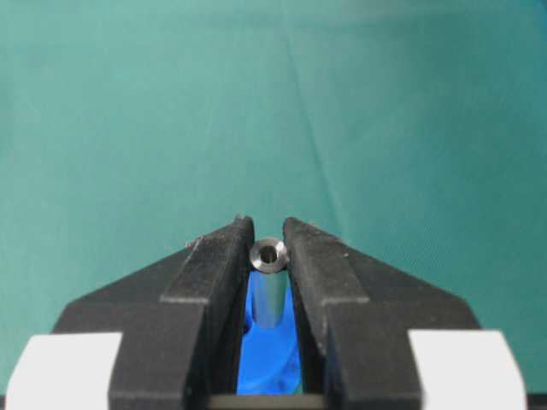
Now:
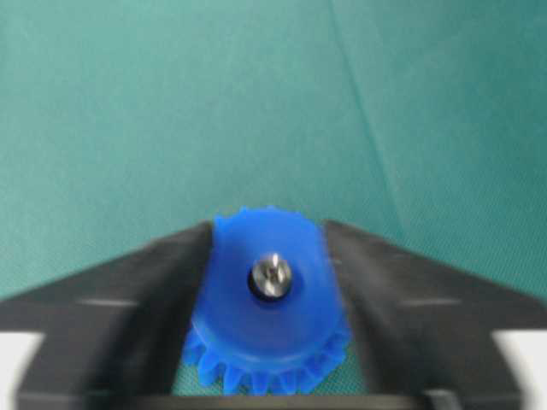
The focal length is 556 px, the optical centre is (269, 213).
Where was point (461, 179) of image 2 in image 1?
[404, 234]
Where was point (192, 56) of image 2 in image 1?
[177, 123]
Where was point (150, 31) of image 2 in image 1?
[141, 100]
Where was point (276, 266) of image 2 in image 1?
moved
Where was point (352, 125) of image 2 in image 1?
[313, 186]
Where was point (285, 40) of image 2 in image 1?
[257, 109]
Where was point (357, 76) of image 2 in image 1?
[318, 142]
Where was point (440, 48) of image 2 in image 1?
[390, 117]
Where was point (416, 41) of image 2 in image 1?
[370, 111]
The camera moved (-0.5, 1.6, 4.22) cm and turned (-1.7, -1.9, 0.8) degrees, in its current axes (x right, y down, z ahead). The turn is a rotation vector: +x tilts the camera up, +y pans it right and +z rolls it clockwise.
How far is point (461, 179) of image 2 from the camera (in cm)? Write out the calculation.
Same point in image 1: (404, 234)
Lens distortion: small
Without the rotation = (404, 234) rotated by (1.7, 1.9, -0.8) degrees = (424, 216)
Parallax in x = 424 − 461 = -37 px
Pixels from centre = 424 − 269 = 155 px
Depth = (focal length × move right − pixels from centre × move ahead) ÷ parallax = (556 × (-0.5) − 155 × 4.22) ÷ (-37) = (-278 − 654.1) ÷ (-37) = -932.1 ÷ (-37) = 25.2 cm
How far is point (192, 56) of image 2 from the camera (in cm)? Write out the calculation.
Same point in image 1: (177, 123)
Lens distortion: small
Without the rotation = (177, 123) rotated by (1.7, 1.9, -0.8) degrees = (194, 108)
Parallax in y = 108 − 56 = 52 px
Pixels from centre = 108 − 213 = -105 px
Depth = (focal length × move down − pixels from centre × move ahead) ÷ parallax = (556 × 1.6 − (-105) × 4.22) ÷ 52 = (889.6 − (-443.1)) ÷ 52 = 1332.7 ÷ 52 = 25.6 cm
